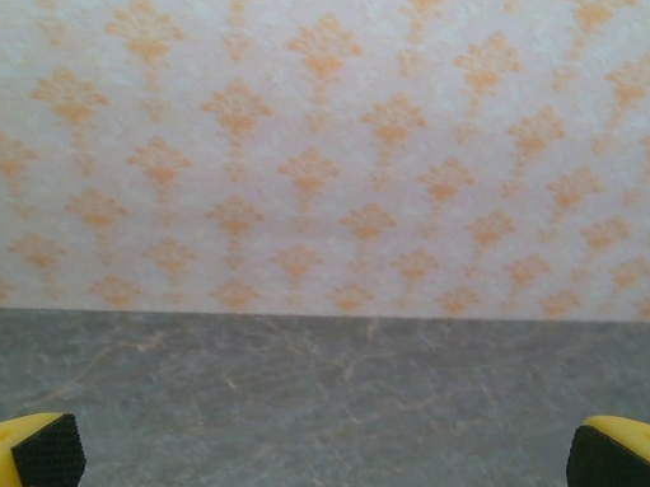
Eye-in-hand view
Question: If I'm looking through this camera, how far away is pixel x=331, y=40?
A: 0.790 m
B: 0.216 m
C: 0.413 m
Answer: C

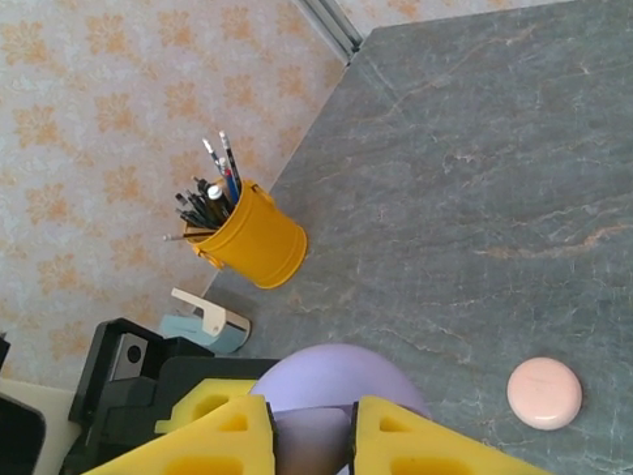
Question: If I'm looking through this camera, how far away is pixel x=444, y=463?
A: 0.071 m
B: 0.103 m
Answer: A

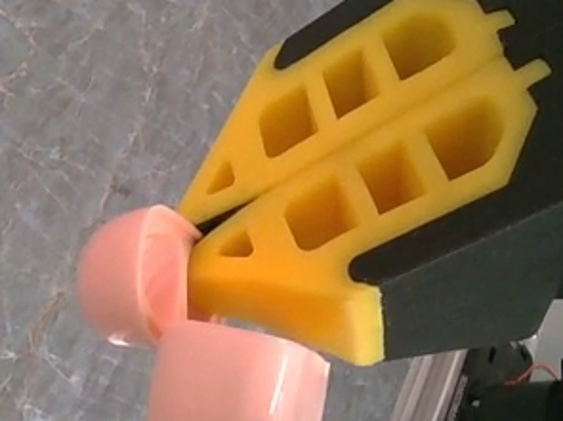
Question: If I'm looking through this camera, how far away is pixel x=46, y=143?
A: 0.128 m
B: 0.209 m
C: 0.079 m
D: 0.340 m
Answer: D

